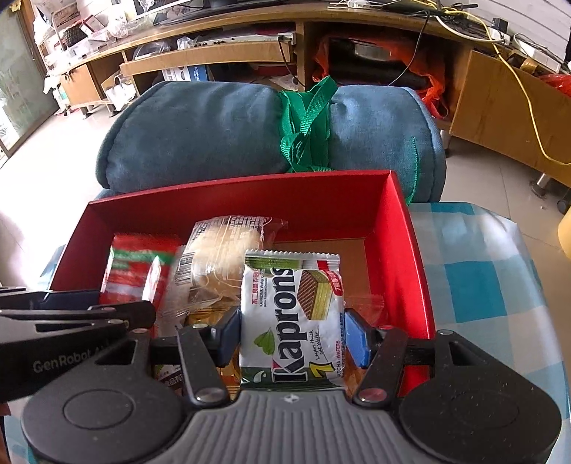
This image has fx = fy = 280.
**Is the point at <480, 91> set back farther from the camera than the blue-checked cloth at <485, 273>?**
Yes

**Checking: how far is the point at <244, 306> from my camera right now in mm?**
135 mm

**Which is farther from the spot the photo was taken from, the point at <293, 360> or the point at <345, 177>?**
The point at <345, 177>

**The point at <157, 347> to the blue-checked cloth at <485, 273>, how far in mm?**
254 mm

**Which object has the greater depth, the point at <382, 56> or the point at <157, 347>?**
The point at <382, 56>

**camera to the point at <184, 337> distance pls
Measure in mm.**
86 mm

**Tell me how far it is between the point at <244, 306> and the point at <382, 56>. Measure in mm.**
742 mm

